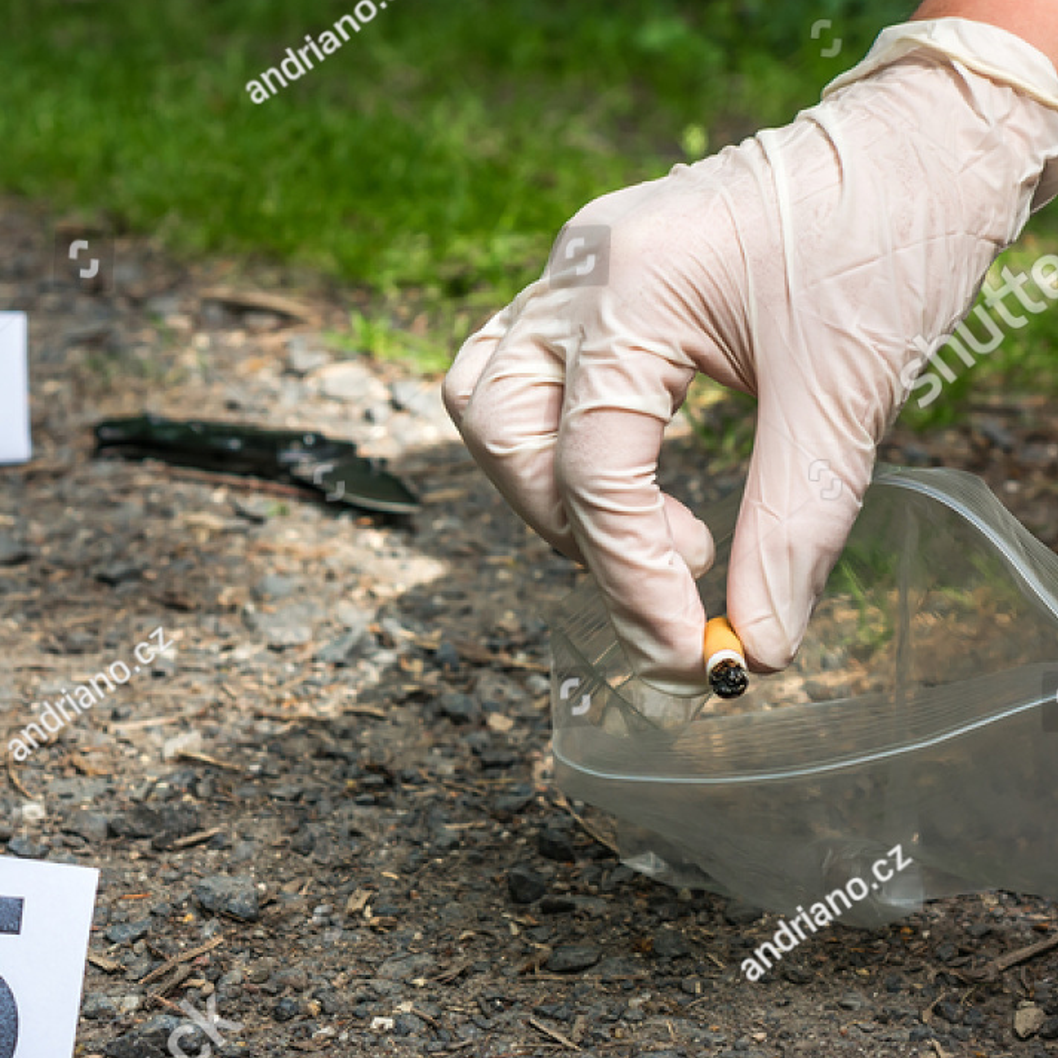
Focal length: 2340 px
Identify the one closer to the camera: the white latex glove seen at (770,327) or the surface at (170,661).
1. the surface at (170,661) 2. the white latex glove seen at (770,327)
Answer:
2. the white latex glove seen at (770,327)
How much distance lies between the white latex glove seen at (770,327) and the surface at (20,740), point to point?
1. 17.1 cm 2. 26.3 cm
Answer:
2. 26.3 cm
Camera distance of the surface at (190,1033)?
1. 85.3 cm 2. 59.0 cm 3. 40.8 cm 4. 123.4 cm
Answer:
2. 59.0 cm
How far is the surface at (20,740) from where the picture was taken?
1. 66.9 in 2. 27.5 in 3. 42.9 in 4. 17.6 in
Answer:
2. 27.5 in
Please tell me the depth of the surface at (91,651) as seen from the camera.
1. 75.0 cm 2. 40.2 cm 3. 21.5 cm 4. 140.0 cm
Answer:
1. 75.0 cm
